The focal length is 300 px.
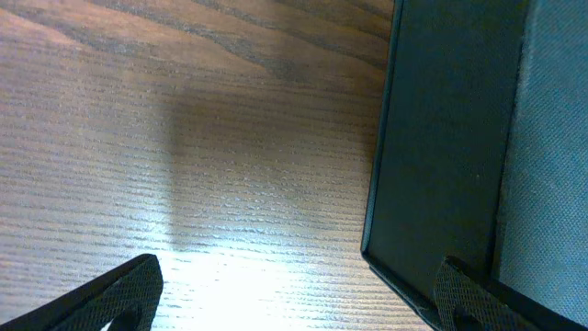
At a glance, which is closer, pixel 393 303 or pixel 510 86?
pixel 510 86

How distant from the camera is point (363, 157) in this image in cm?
16.4

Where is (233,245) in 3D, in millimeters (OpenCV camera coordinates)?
(-32, 41, 154)

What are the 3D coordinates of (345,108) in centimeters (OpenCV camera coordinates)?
(2.7, -3.1, 16.0)

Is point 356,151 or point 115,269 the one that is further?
point 356,151

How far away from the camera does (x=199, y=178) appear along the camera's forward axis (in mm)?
148

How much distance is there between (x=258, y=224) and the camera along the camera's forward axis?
0.16m

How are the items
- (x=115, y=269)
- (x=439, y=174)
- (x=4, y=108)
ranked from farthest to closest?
(x=4, y=108) > (x=439, y=174) > (x=115, y=269)

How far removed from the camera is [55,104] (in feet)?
0.44

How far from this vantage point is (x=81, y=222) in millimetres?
139

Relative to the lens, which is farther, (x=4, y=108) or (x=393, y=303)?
(x=393, y=303)

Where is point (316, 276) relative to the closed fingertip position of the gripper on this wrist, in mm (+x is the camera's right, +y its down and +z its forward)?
(12, 27, 68)

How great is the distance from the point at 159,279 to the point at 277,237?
2.75 inches

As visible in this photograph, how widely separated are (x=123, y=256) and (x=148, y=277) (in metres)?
0.07

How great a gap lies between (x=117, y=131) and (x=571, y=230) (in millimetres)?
178

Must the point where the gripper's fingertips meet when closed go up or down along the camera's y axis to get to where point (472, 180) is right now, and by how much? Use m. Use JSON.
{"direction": "up", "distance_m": 0.029}

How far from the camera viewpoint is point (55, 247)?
0.453ft

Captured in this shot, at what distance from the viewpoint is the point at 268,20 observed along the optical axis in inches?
5.90

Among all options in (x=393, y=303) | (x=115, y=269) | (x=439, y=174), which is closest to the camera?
(x=115, y=269)

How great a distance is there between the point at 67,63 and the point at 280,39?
9.9 cm

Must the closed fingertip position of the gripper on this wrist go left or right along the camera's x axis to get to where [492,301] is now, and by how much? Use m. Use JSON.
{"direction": "right", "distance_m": 0.046}

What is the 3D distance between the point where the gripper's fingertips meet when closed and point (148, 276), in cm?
4.4

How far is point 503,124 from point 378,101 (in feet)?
0.27

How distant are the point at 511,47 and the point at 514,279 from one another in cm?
6.6

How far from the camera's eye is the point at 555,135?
0.08 m

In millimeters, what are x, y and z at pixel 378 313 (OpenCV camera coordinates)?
(47, 85, 172)

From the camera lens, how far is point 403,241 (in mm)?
128
